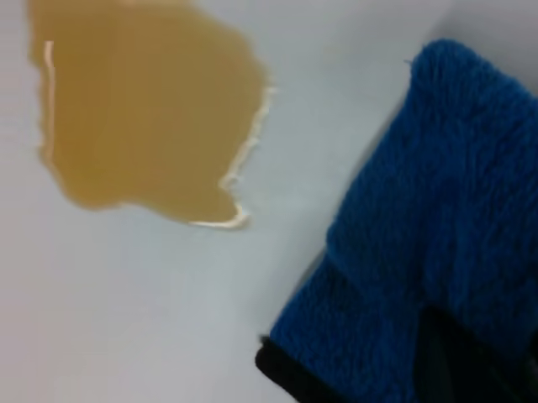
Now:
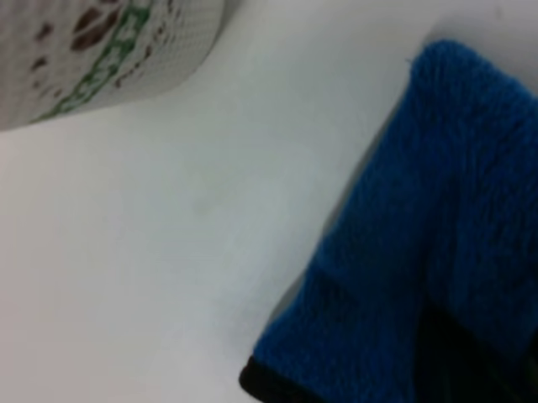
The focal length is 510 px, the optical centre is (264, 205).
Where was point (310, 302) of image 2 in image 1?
moved
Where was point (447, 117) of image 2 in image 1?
moved
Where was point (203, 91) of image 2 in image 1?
out of view
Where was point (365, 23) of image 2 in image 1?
out of view
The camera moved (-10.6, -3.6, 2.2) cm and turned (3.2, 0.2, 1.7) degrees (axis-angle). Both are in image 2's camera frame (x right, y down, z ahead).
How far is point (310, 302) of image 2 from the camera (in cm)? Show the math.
In image 1: it moved, so can't triangulate
Depth ≈ 13.4 cm
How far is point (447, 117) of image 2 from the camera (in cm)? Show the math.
In image 1: it moved, so can't triangulate
Depth ≈ 12.6 cm
